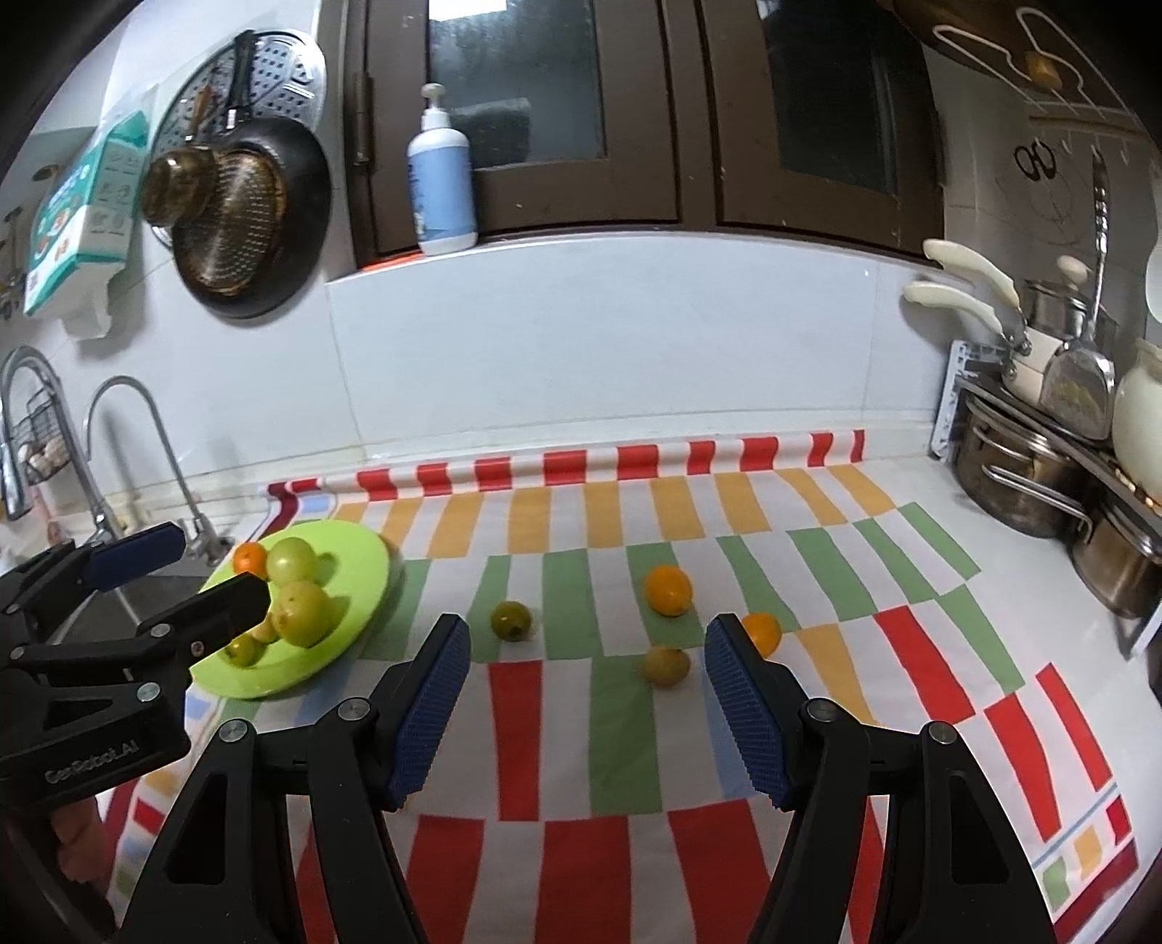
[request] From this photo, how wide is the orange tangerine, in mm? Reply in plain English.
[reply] I'd put it at 34 mm.
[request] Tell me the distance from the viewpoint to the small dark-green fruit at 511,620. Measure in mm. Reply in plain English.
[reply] Approximately 284 mm.
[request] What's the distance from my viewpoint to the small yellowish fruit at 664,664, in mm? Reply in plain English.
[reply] I'd estimate 248 mm.
